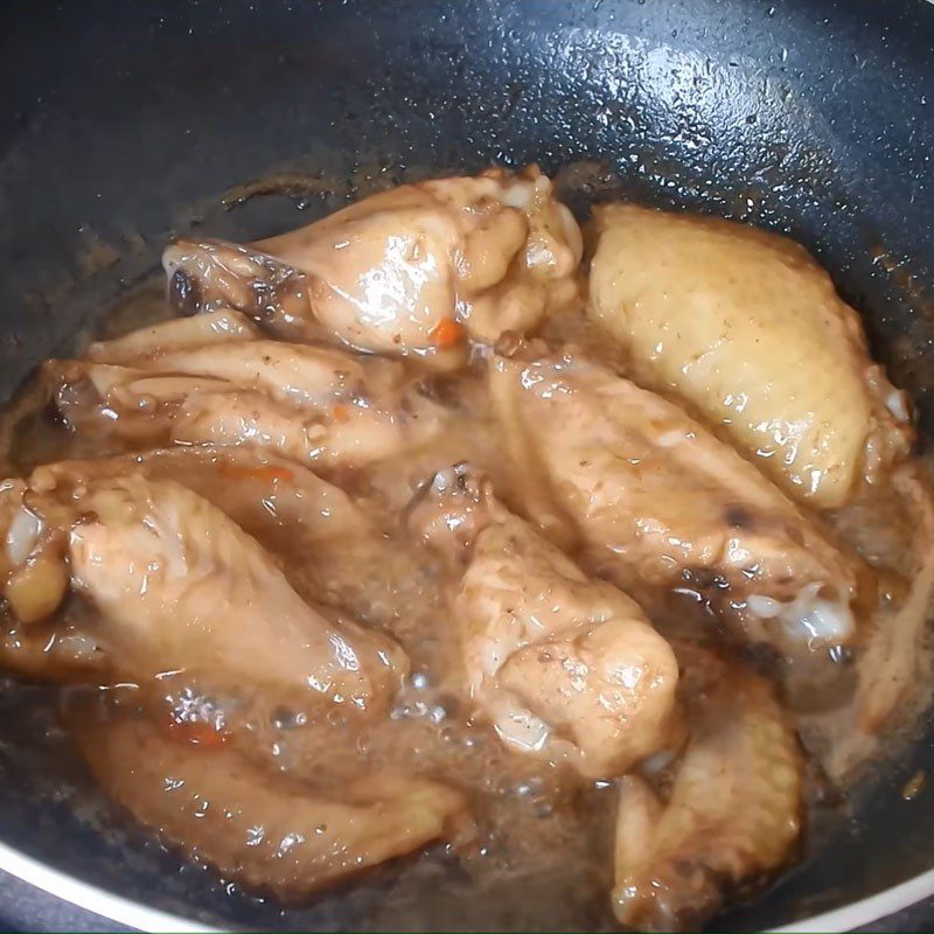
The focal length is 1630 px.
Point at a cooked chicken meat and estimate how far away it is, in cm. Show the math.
Location: (402, 267)
Edges: (174, 292), (580, 246)
Apparent size = sqrt((580 - 174)^2 + (292 - 246)^2) = 409 px
Physical size ≈ 9.2 cm
Distance = focal length * physical size / apparent size = 1630 * 9.2 / 409 = 36.7 cm
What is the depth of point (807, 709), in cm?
33.0
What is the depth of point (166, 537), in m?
0.308
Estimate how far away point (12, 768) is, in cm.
30.4
